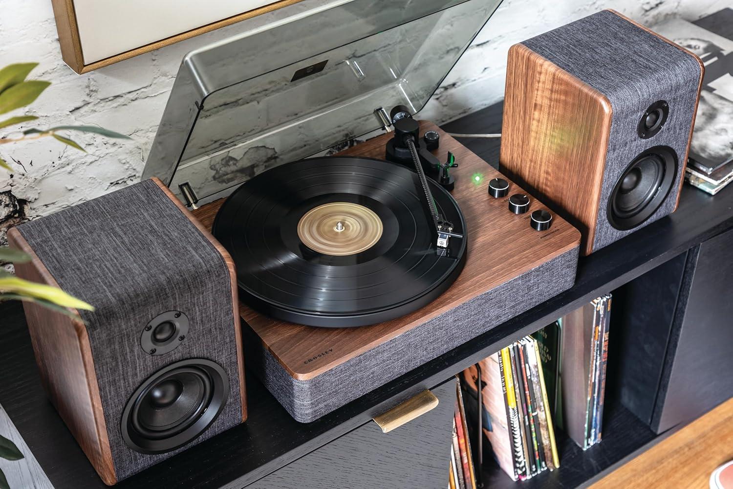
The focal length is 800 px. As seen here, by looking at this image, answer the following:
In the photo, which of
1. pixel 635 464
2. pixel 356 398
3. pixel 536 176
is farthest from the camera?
pixel 635 464

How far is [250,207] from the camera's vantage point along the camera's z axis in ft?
3.76

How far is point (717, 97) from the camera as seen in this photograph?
1486 millimetres

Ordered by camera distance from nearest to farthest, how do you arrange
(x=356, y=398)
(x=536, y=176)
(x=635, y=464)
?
(x=356, y=398) → (x=536, y=176) → (x=635, y=464)

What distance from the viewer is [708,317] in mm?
1433

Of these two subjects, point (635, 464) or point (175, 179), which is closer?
point (175, 179)

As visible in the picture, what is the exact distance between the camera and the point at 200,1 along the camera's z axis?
1188 mm

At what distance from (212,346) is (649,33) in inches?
31.4

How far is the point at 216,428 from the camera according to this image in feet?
3.26

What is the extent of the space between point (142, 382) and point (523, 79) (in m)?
0.69

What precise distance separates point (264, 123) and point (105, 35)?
0.82ft

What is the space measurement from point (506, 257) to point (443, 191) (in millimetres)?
141

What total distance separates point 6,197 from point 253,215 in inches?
15.0

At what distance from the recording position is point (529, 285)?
44.4 inches

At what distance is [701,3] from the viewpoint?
1.90 m

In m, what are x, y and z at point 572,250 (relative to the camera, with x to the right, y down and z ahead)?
(0.29, 0.01, 1.14)

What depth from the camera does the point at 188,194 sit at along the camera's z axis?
1.18m

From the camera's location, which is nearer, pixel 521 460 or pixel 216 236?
pixel 216 236

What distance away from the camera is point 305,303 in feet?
3.29

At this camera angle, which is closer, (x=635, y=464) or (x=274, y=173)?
(x=274, y=173)

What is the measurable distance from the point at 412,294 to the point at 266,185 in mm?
304

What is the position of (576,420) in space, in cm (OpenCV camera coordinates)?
(39, 33, 150)

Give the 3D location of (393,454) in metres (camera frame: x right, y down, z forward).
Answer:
(0.04, 0.30, 1.14)
